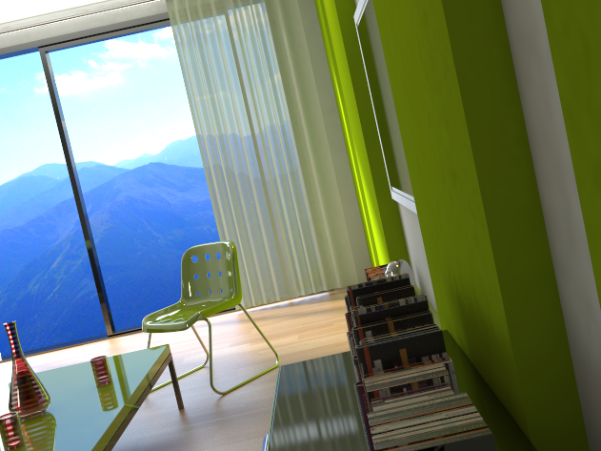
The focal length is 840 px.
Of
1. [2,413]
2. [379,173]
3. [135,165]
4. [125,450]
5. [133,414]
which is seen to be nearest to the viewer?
[133,414]

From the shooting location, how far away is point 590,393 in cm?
145

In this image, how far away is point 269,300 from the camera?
6844 mm

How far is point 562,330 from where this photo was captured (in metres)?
1.51

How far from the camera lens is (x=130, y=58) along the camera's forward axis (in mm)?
12916

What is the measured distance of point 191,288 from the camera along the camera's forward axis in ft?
16.6

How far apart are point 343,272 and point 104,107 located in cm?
729

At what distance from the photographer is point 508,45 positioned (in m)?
1.47

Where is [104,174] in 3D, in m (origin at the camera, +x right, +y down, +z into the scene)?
(-2.99, -0.79, 13.00)

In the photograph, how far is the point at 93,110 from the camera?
1292 centimetres

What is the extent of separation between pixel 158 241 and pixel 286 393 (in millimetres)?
11174

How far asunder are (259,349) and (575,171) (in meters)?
4.61

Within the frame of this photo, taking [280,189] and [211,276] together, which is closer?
[211,276]

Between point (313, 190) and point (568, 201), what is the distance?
18.0ft

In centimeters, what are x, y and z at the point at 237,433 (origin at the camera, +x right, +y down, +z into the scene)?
(-28, 93, 383)

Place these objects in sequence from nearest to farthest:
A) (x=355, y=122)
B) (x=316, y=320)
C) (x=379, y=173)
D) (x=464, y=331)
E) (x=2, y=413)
(x=464, y=331) < (x=2, y=413) < (x=379, y=173) < (x=355, y=122) < (x=316, y=320)

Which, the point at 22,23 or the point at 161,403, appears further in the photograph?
the point at 22,23

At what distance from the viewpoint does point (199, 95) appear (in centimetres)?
670

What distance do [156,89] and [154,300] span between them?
3261 mm

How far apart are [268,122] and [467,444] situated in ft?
18.8

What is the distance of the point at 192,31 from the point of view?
6651 mm

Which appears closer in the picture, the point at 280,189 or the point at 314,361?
the point at 314,361

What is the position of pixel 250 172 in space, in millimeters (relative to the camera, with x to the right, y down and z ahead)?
(-393, -425, 6741)
